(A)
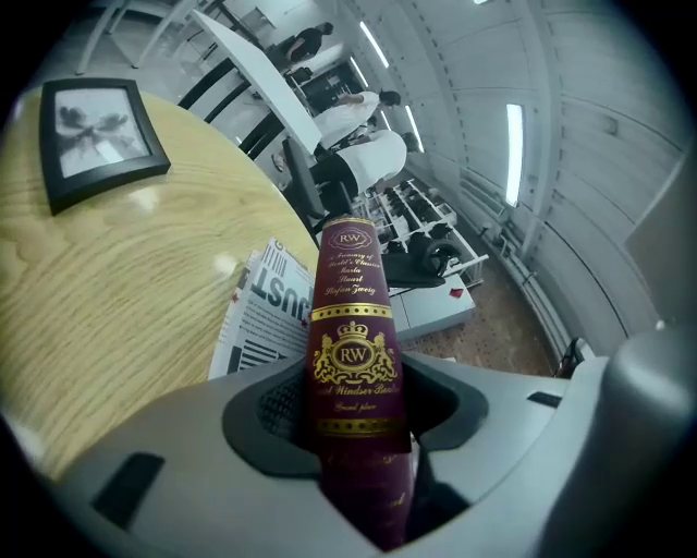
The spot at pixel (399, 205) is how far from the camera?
3.34 meters.
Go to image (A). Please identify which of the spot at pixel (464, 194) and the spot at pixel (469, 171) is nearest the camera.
The spot at pixel (469, 171).
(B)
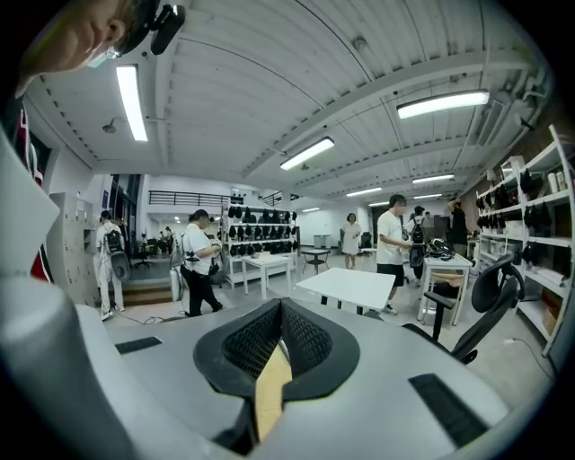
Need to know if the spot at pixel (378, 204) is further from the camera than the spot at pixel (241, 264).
Yes.
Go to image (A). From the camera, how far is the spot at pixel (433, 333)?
2.30 meters.
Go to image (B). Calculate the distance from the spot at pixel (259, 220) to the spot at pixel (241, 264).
1.18 meters.
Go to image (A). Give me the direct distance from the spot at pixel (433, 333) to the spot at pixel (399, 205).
2.65 meters.
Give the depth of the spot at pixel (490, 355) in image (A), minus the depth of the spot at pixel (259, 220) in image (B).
-1.63 meters.
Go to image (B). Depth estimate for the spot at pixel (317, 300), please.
2.18 meters.
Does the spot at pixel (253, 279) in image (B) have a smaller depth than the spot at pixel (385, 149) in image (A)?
No.
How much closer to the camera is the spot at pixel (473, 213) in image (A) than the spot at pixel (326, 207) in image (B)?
2.61 meters.
